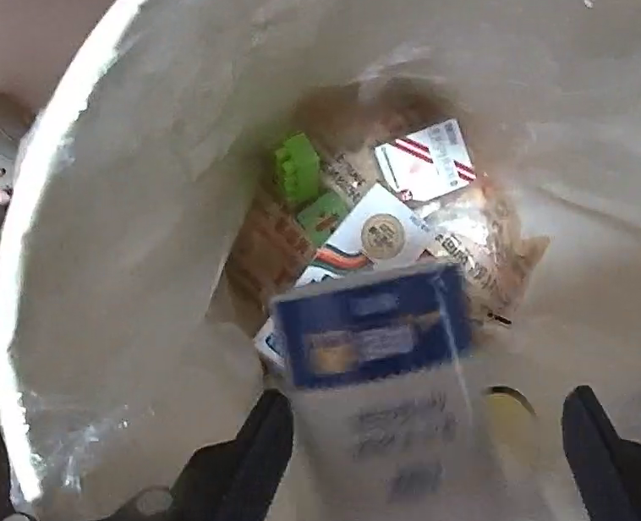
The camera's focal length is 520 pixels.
Estimate how far from the lens the spot at pixel <81, 276> is. Measure in mm. Just the number. 94
What's the straight distance from the spot at pixel <304, 211> over to the spot at pixel <630, 21> (mm)? Just the number. 236
Taking depth into account, what's the distance between the spot at pixel <583, 75> and the spot at pixel <81, 276> (mm)? Just the number. 164
In this picture, how far from the camera is the spot at pixel <583, 75> (mm)? Just the number. 156
Tell me if the spot at pixel <67, 30> is nearer to the camera than 800 millimeters. Yes
